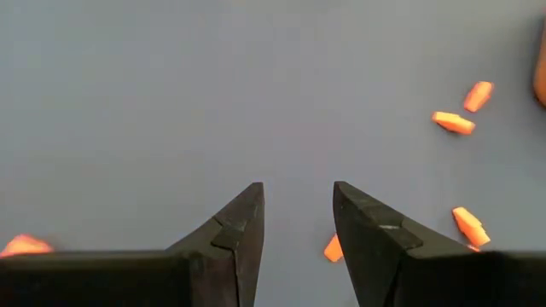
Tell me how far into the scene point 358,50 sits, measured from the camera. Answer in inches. I'd estimate 8.5 inches.
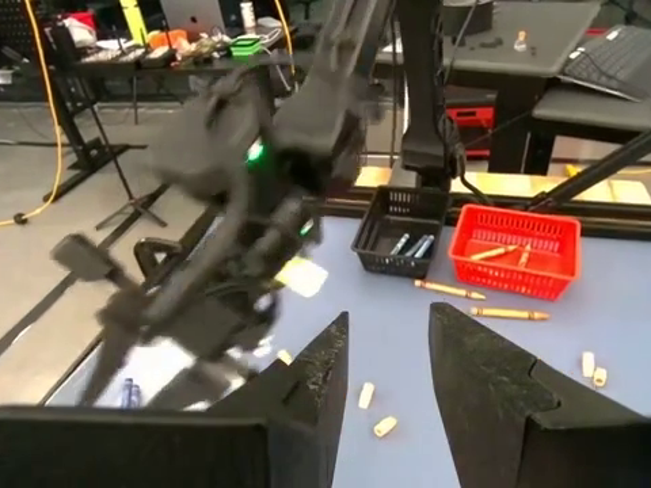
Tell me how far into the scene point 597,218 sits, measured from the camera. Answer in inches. I'd estimate 25.4 inches.
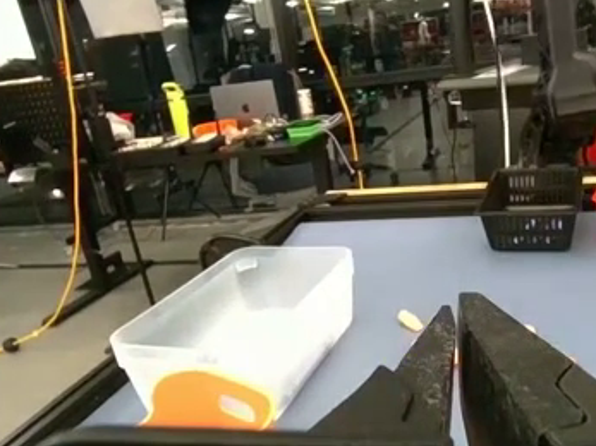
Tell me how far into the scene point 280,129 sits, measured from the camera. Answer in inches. I'd estimate 91.1 inches.
